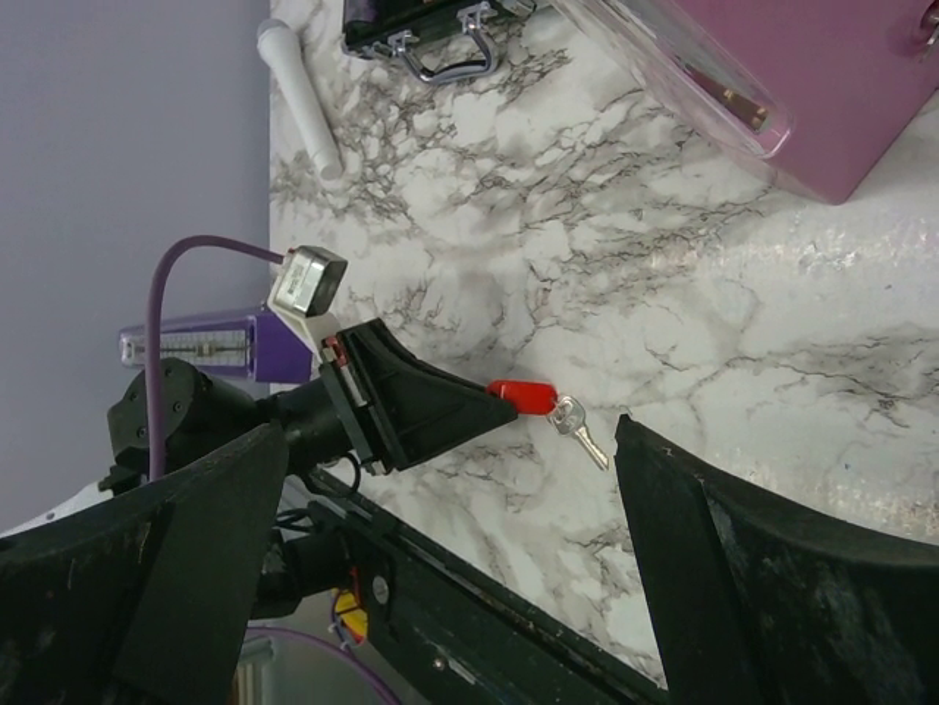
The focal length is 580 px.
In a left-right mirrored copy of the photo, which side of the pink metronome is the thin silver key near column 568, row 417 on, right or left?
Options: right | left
right
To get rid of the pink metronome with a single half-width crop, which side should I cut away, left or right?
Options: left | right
right
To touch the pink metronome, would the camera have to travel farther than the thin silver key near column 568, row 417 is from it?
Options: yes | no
no
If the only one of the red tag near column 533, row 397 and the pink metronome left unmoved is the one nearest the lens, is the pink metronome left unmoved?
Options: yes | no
yes
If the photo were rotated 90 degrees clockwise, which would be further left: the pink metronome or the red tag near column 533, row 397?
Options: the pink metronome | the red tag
the red tag
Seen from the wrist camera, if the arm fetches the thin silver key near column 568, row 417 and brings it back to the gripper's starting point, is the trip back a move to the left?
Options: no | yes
yes
